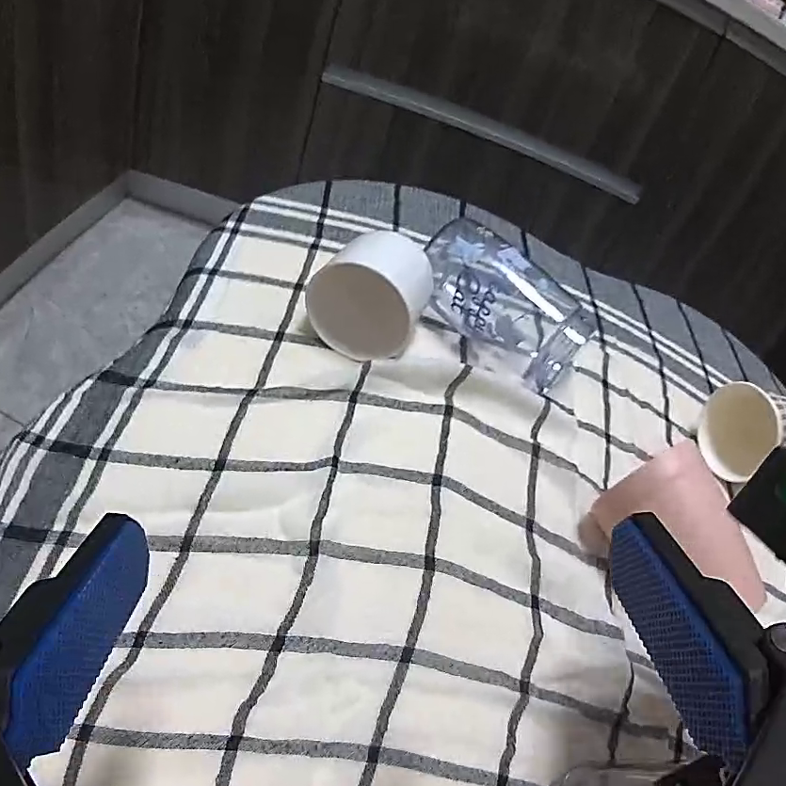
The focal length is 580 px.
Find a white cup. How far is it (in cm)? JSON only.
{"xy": [367, 305], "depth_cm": 33.9}
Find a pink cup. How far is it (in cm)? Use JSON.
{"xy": [685, 519], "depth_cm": 26.6}
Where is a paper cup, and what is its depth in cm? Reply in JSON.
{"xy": [744, 427], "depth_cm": 36.7}
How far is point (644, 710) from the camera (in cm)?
23.9
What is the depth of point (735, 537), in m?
0.26
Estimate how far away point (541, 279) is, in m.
0.37
